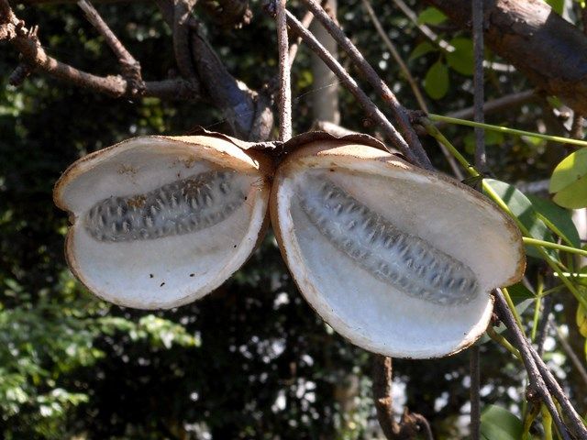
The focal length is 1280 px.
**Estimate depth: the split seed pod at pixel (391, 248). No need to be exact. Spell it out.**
Fifty-four centimetres.

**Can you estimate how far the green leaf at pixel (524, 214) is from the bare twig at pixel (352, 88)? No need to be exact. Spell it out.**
Eleven centimetres.

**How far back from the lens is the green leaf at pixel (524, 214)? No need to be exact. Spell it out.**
Fifty-nine centimetres.

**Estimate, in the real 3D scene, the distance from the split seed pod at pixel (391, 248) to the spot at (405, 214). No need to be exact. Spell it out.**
Two centimetres.

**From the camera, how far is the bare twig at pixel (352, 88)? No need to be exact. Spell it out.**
Fifty-four centimetres.

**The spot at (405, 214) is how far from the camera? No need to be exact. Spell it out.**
Fifty-three centimetres.

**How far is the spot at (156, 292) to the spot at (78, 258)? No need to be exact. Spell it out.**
Four centimetres.

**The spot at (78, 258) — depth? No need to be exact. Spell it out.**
Fifty-six centimetres.

